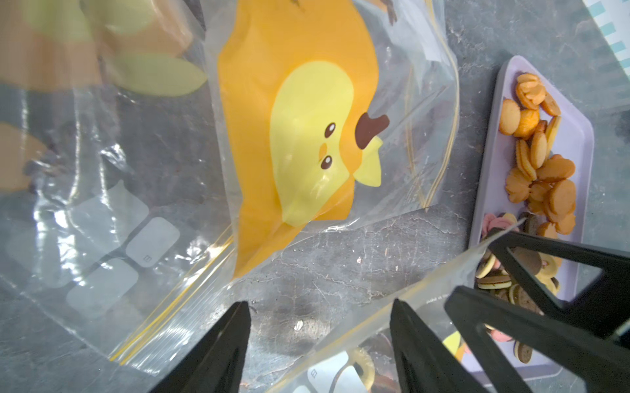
What's the z-distance of point (x=356, y=151) from the camera, in mm? No need to be exact. Use a full sentence. Point (x=356, y=151) lies at roughly 118 mm from the camera.
Tell me how far into the scene point (x=83, y=314) sits, measured from the camera. Use mm. No need to be exact. Use a full sentence. Point (x=83, y=314) sits 126 mm from the camera.
What distance separates point (x=181, y=217) from the camera, in mm? No need to be exact. Use a full sentence. The camera is separated from point (x=181, y=217) by 145 mm.
What's the depth to point (x=518, y=378), in mm? No need to be exact. Use a full sentence. Point (x=518, y=378) appears at a camera distance of 94 mm.
Which is closer: point (x=539, y=207), point (x=96, y=226)? Use a full sentence. Measured from the camera, the closer of point (x=539, y=207) and point (x=96, y=226) is point (x=96, y=226).
